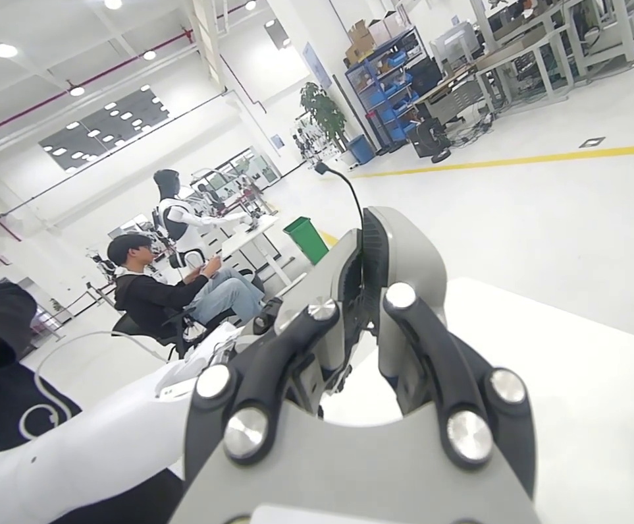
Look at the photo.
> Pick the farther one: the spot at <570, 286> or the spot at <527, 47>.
The spot at <527, 47>
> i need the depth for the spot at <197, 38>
~17.6 feet
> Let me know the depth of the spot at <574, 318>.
~1.3 feet
